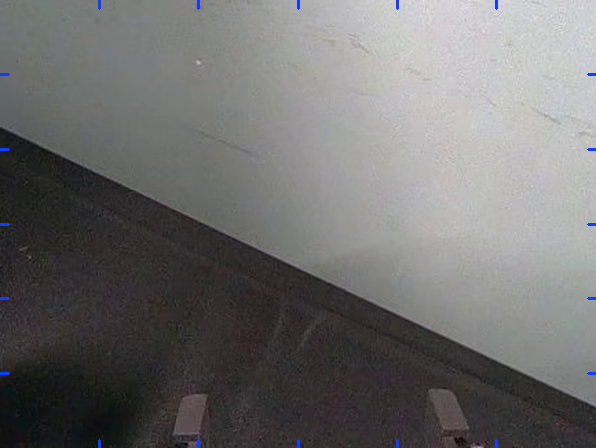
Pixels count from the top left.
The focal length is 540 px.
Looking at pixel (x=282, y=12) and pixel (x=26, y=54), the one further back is pixel (x=26, y=54).
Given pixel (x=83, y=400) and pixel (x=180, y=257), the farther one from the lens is pixel (x=180, y=257).
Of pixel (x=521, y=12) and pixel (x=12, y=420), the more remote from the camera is pixel (x=521, y=12).
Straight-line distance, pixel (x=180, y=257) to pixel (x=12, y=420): 6 inches.
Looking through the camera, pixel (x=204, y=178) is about 31 inches away.
